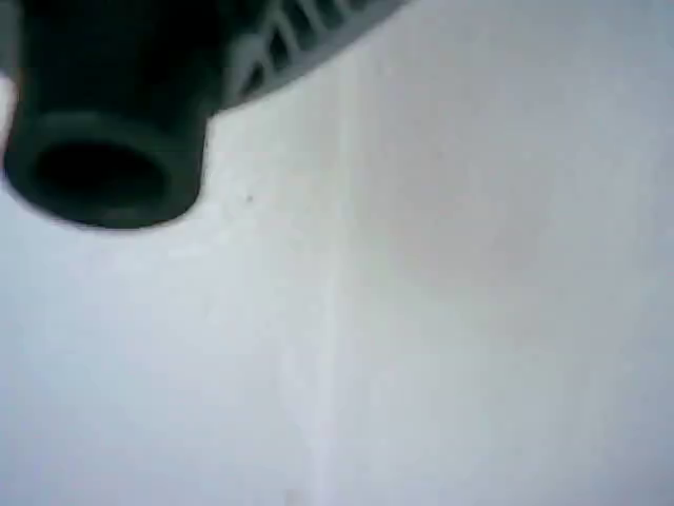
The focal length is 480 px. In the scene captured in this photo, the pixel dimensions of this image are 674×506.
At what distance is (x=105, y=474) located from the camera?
24.8cm

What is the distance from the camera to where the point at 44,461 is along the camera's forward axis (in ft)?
0.83

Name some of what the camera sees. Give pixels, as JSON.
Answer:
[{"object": "sleeve", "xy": [103, 158]}]

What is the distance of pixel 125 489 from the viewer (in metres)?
0.24
